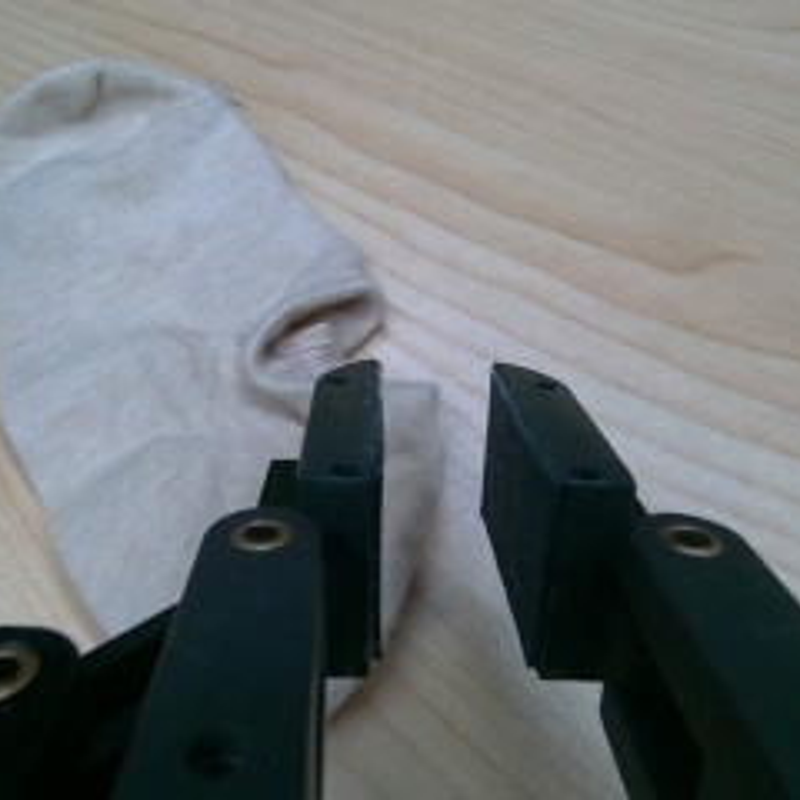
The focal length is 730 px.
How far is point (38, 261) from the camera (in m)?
0.173
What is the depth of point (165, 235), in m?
0.173
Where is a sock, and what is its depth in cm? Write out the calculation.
Location: (178, 295)
Opposite edges: (0, 394), (328, 230)
Size in the image = √((328 - 0)² + (394 - 230)²) = 367 px
Actual size ≈ 8.1 cm
Distance = focal length × actual size / size in the image = 730 × 8.1 / 367 = 16.1 cm
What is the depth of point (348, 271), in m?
0.162
